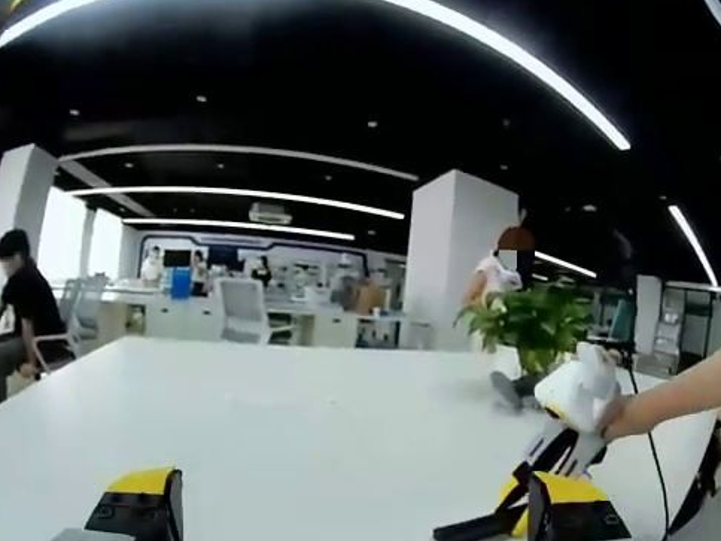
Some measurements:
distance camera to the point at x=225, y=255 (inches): 185
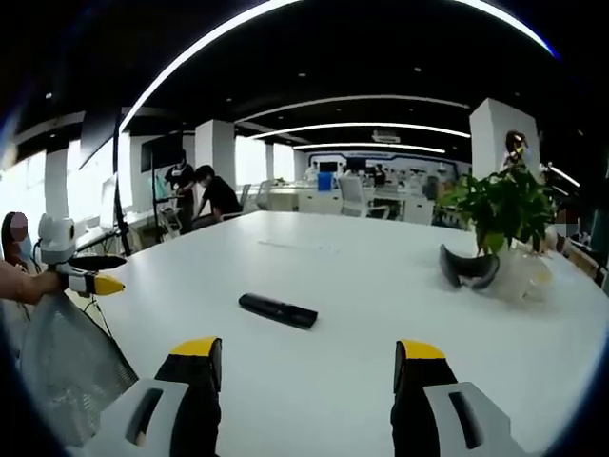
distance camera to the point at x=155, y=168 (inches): 54
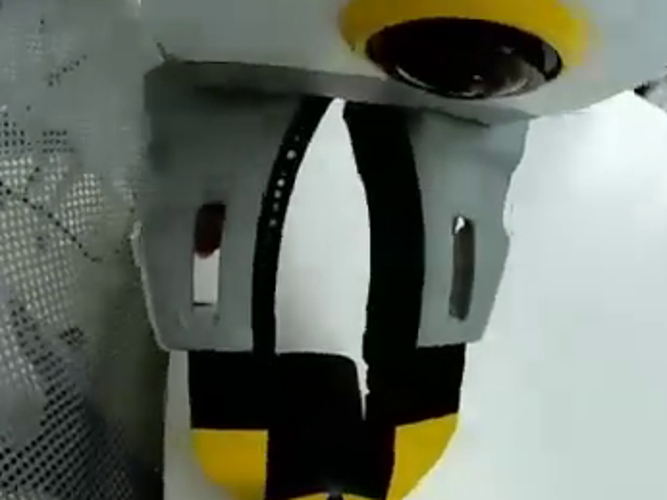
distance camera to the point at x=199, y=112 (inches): 3
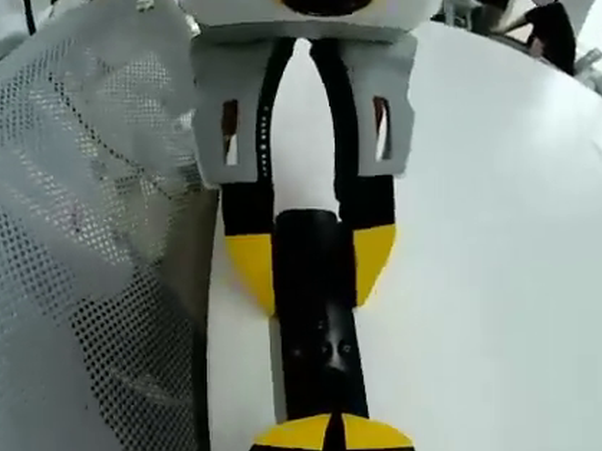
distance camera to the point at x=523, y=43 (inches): 57
